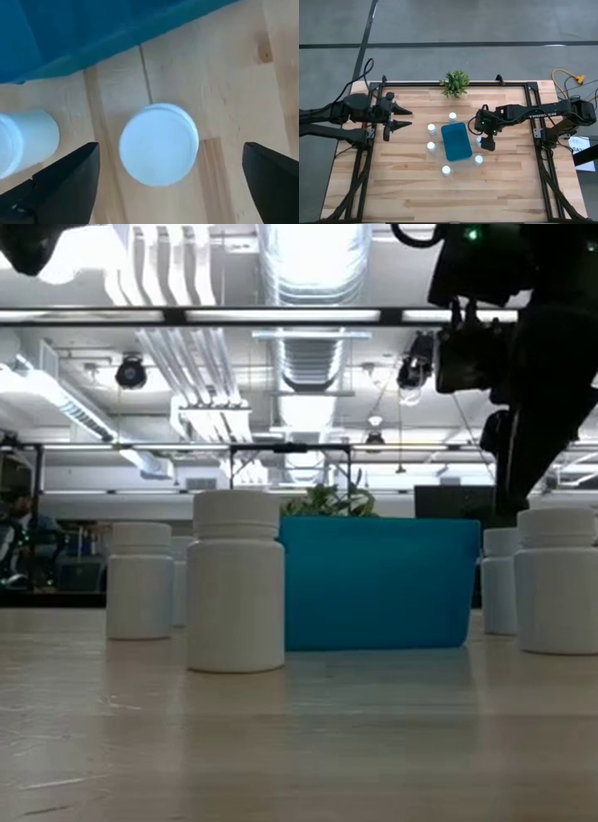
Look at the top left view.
Prompt: If the gripper moves 6 cm in the direction it points, is it still short of the basket at pixel (94, 9), or not?
Response: yes

Prompt: Find the gripper displacement, left-right and up-down in the camera view, that aligns it with the basket at pixel (94, 9). (Unit: centimeters)
Response: It needs 5.1 cm to the left and 5.3 cm up.

